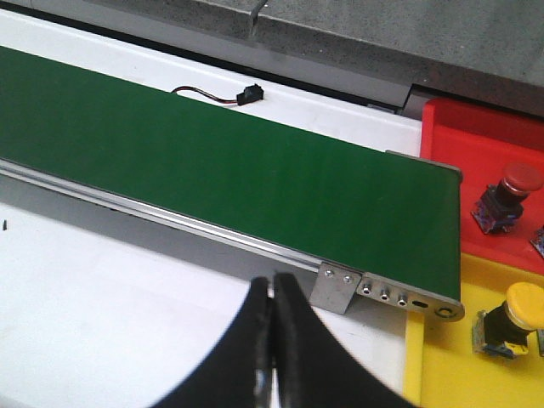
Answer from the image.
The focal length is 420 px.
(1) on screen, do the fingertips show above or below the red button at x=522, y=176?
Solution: In the 2D image, the fingertips are below the red button at x=522, y=176.
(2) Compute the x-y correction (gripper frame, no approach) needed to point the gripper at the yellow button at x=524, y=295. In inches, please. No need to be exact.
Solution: It's 8 inches to the right and 5 inches down in the gripper's frame.
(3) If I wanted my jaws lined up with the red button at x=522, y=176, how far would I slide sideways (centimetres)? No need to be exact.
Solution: 24 centimetres to the right, roughly.
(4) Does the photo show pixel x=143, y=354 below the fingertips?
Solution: Yes.
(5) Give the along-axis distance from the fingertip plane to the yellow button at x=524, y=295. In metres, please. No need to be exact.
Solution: About 0.18 metres along the axis.
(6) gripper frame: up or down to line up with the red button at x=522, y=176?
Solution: For pointing at the red button at x=522, y=176, the required vertical shift in the gripper's own frame is down.
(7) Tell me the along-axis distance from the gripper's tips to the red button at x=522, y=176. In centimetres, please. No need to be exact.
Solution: Still 29 centimetres.
